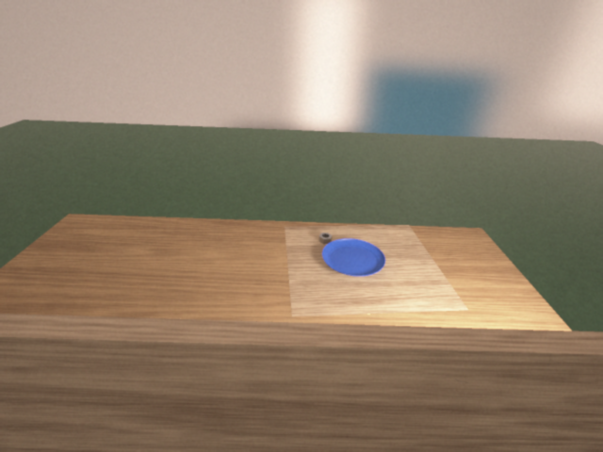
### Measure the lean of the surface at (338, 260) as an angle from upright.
90°.

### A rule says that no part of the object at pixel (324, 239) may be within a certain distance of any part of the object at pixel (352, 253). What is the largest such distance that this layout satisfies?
14 mm.

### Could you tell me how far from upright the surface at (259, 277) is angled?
90°.

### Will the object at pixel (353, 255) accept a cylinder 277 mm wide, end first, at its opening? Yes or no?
No.

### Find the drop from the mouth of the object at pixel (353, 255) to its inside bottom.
14 mm.

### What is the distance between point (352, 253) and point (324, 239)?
104 mm.

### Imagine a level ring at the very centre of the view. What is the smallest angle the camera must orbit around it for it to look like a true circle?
59°.

